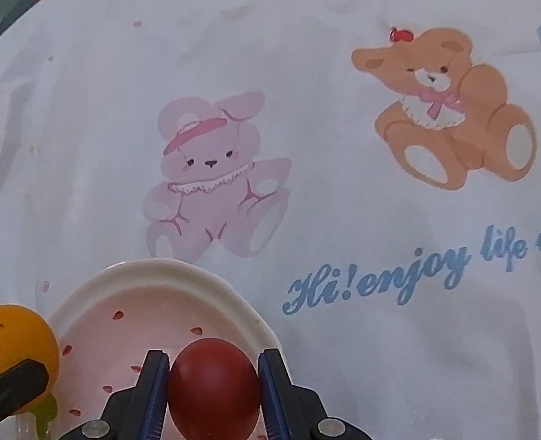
Depth reading at the spot at pixel (415,120)? (Unit: inches) A rough figure will do. Answer: 8 inches.
How much is the distance from the spot at pixel (363,171) to the spot at pixel (115,288)? (Unit: inches) A rough figure will do. Answer: 6 inches.
Would you say the spot at pixel (115,288) sits under 6 inches away from the camera? Answer: Nope.
